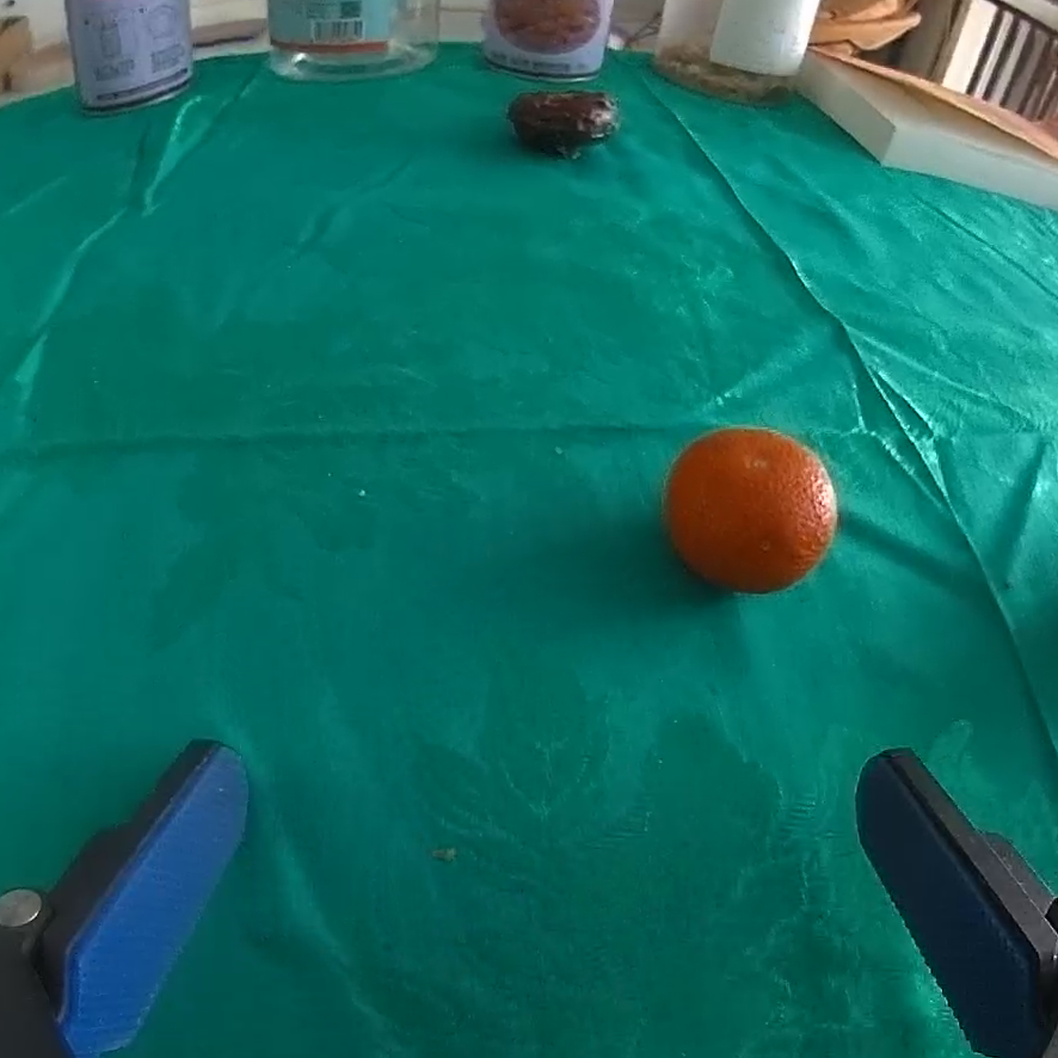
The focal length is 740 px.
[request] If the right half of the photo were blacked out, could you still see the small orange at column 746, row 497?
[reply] no
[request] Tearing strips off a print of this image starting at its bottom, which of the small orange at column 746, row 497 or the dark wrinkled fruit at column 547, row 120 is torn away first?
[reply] the small orange
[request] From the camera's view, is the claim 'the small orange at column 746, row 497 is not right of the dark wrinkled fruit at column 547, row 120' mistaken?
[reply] yes
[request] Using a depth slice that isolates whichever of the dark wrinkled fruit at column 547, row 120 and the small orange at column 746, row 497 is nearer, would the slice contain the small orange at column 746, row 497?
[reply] yes
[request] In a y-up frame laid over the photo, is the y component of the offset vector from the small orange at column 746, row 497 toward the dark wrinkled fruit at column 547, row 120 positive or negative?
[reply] positive
